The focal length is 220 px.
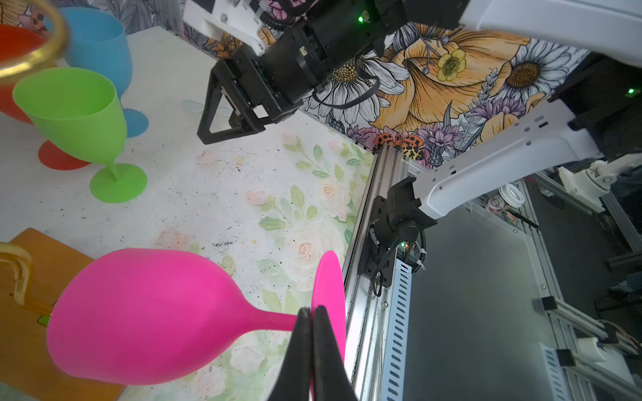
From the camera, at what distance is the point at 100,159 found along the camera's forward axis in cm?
30.4

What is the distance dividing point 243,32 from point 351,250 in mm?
382

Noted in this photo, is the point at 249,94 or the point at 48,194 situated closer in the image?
the point at 249,94

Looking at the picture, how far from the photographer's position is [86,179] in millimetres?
365

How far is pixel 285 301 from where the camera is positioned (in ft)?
1.216

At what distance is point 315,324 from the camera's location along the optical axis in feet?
0.265

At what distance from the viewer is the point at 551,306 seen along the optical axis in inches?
21.87

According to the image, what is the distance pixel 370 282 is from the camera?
44.2 centimetres

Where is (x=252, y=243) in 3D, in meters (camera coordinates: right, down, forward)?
(-0.107, 0.084, 0.403)

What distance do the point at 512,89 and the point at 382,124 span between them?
296 mm

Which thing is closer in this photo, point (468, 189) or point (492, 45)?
point (468, 189)

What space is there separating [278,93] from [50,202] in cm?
38.4

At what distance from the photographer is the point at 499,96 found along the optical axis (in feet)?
1.718

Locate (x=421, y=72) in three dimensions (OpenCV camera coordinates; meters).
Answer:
(0.263, -0.275, 0.547)

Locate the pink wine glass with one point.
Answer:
(146, 313)

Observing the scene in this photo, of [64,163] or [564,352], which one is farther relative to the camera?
[564,352]

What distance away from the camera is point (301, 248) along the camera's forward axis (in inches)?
16.90

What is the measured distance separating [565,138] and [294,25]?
309 millimetres
